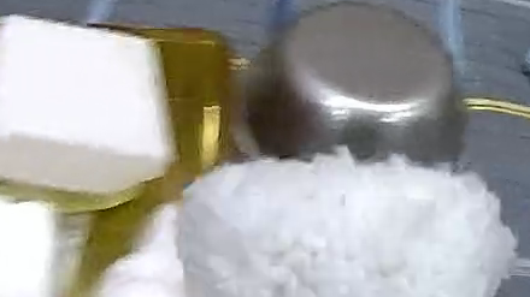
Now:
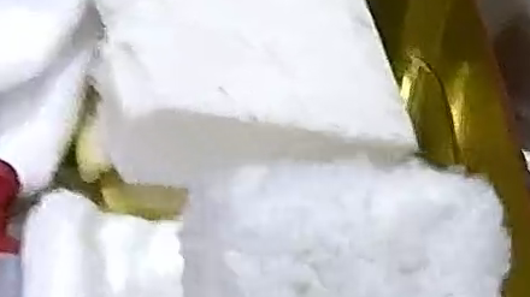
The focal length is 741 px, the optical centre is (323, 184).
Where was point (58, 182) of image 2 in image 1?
out of view
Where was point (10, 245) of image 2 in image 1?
out of view
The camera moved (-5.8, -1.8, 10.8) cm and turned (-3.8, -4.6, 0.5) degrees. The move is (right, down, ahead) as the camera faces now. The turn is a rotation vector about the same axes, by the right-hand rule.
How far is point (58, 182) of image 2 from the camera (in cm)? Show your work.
Match in image 1: out of view, so can't triangulate
Estimated depth ≈ 18.9 cm
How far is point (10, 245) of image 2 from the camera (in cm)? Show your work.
Match in image 1: out of view, so can't triangulate
Estimated depth ≈ 15.7 cm
